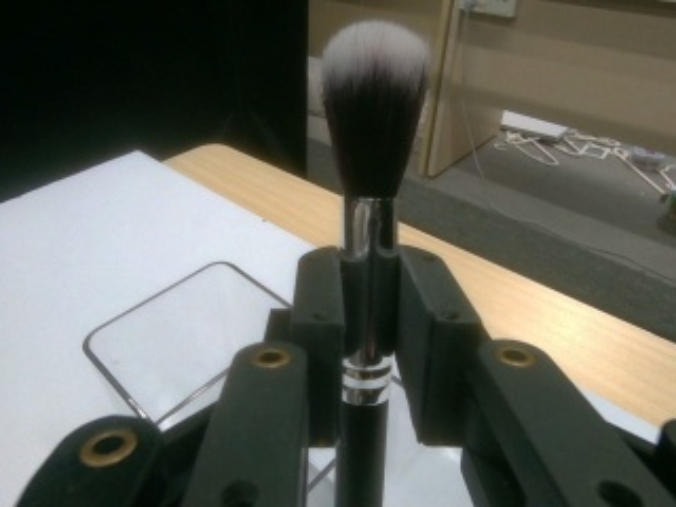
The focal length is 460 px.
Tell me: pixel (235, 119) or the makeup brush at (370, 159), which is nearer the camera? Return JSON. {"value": "makeup brush at (370, 159)"}
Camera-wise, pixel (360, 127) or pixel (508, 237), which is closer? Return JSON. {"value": "pixel (360, 127)"}
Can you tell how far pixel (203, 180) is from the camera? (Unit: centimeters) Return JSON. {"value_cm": 47}
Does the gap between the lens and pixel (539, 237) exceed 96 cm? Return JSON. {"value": true}
